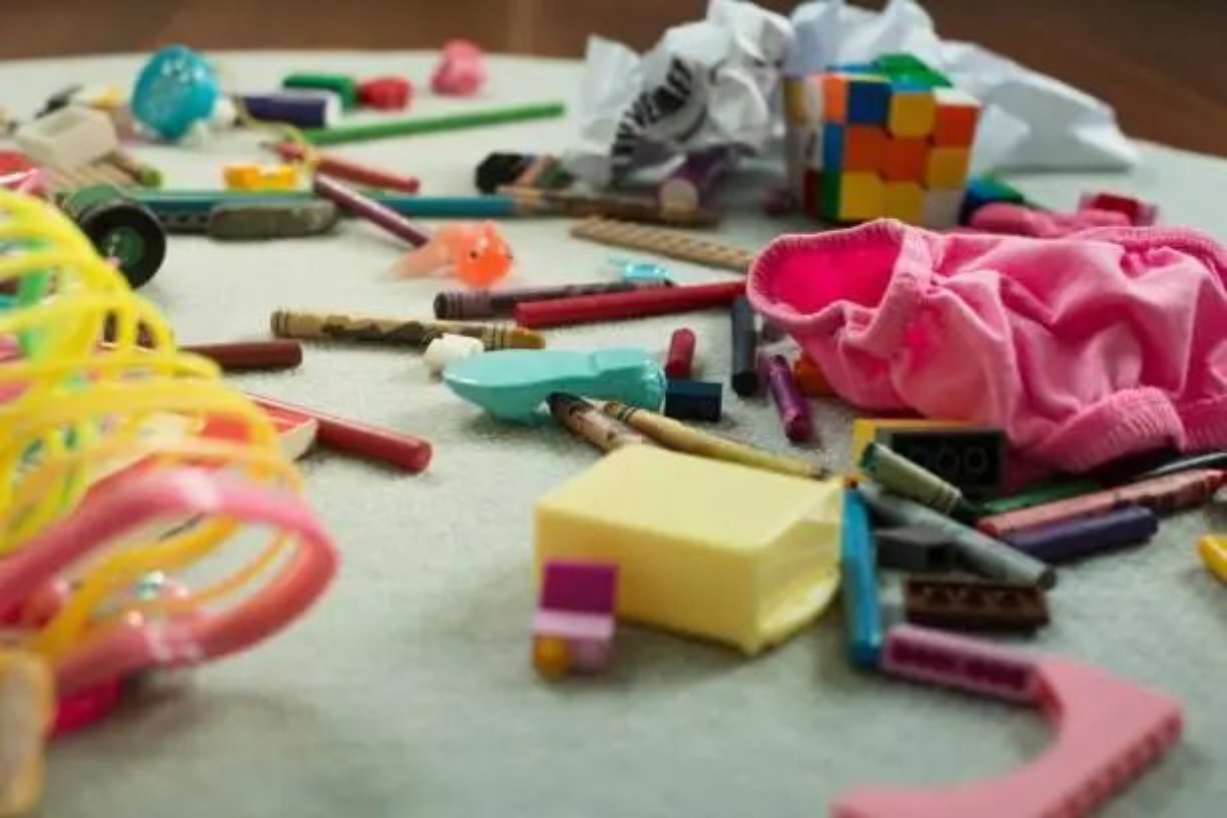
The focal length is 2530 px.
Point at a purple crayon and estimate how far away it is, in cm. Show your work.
Location: (522, 295)
Edges: (436, 307), (670, 283)
Apparent size = sqrt((670 - 436)^2 + (307 - 283)^2) = 235 px
Physical size ≈ 7.8 cm
Depth = focal length * physical size / apparent size = 2530 * 7.8 / 235 = 84.0 cm
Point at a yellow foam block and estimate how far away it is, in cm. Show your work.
Location: (700, 542)
Edges: (536, 506), (837, 574)
Apparent size = sqrt((837 - 536)^2 + (574 - 506)^2) = 309 px
Physical size ≈ 7.7 cm
Depth = focal length * physical size / apparent size = 2530 * 7.7 / 309 = 63.0 cm
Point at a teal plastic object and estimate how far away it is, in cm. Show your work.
Location: (552, 375)
Edges: (446, 381), (664, 377)
Apparent size = sqrt((664 - 446)^2 + (381 - 377)^2) = 218 px
Physical size ≈ 6.4 cm
Depth = focal length * physical size / apparent size = 2530 * 6.4 / 218 = 74.3 cm
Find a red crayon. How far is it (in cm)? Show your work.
Location: (626, 305)
Edges: (514, 315), (744, 291)
Apparent size = sqrt((744 - 514)^2 + (315 - 291)^2) = 231 px
Physical size ≈ 7.7 cm
Depth = focal length * physical size / apparent size = 2530 * 7.7 / 231 = 84.3 cm
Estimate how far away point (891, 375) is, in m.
0.728
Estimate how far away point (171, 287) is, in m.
0.865
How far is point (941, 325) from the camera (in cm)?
71.3
